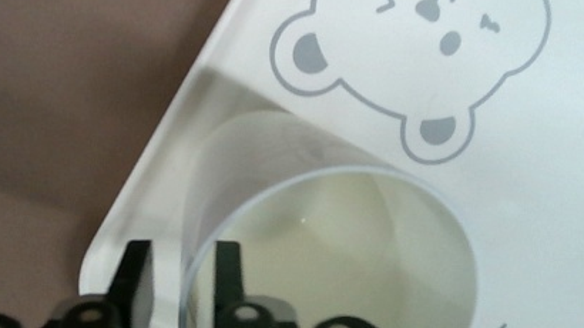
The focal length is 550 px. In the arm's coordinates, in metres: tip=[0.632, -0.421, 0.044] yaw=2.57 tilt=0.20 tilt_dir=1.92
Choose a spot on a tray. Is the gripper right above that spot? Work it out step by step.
Tray: pixel (422, 7)
Going straight down, the gripper lands at: (170, 229)
Offset right in the picture ≈ 0.097 m
Offset up in the picture ≈ 0.079 m
Picture right, in the arm's axes = (cos(yaw), sin(yaw)) = (cos(2.57), sin(2.57)) = (-0.841, 0.541)
Picture up, in the arm's axes = (-sin(yaw), cos(yaw)) = (-0.541, -0.841)
Move = offset right × picture right + offset up × picture up = 0.097 × (-0.841, 0.541) + 0.079 × (-0.541, -0.841) = (-0.124, -0.014) m
New position = tip + move = (0.632, -0.421) + (-0.124, -0.014) = (0.508, -0.435) m
Distance to move = √((-0.124)² + (-0.014)²) = 0.125 m
Lined up (within 0.02 m)? 0.125 ≥ 0.02, so no
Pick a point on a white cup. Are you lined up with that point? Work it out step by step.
White cup: pixel (343, 234)
Going straight down, the gripper lands at: (170, 229)
Offset right in the picture ≈ 0.061 m
Offset up in the picture ≈ -0.001 m
Picture right, in the arm's axes = (cos(yaw), sin(yaw)) = (cos(2.57), sin(2.57)) = (-0.841, 0.541)
Picture up, in the arm's axes = (-sin(yaw), cos(yaw)) = (-0.541, -0.841)
Move = offset right × picture right + offset up × picture up = 0.061 × (-0.841, 0.541) + (-0.001) × (-0.541, -0.841) = (-0.051, 0.034) m
New position = tip + move = (0.632, -0.421) + (-0.051, 0.034) = (0.581, -0.387) m
Distance to move = √((-0.051)² + 0.034²) = 0.061 m
Lined up (within 0.02 m)? 0.061 ≥ 0.02, so no
